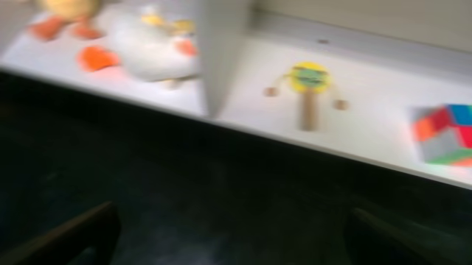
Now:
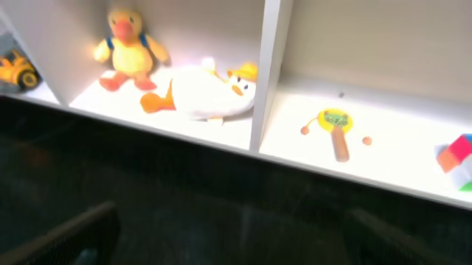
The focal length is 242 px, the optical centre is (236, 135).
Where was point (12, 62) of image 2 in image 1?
out of view
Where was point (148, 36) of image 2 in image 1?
out of view
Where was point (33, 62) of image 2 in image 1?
out of view
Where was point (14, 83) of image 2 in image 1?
out of view
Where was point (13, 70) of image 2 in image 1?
out of view
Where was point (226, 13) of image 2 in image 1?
out of view
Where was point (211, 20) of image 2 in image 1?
out of view
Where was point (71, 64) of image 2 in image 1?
out of view
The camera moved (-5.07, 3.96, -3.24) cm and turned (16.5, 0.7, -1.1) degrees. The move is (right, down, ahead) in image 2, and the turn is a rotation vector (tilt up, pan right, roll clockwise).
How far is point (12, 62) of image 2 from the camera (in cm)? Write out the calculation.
In image 1: out of view, so can't triangulate
Estimated depth ≈ 32.2 cm
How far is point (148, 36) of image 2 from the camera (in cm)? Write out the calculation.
In image 1: out of view, so can't triangulate
Estimated depth ≈ 35.4 cm
